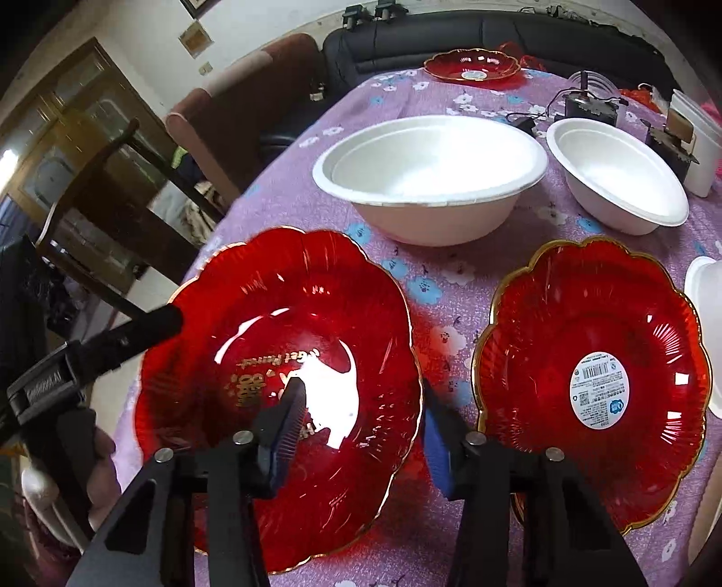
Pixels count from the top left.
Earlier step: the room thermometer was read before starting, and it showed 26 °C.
The purple flowered cloth @ [451, 280] and the point at [151, 497]: which of them is farther from the lens?
the purple flowered cloth @ [451, 280]
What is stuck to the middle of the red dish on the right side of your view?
A round white label with a barcode
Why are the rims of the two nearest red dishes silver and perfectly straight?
They aren't; the rims are gold-coloured and scalloped.
Find which of the point at [466, 394] and the point at [233, 413] lies farther from the camera.
the point at [233, 413]
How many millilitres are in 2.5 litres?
2,500 millilitres
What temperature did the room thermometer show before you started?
26 °C
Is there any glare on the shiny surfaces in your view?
Yes, bright reflections show on the shiny red surfaces, especially the one on the left.
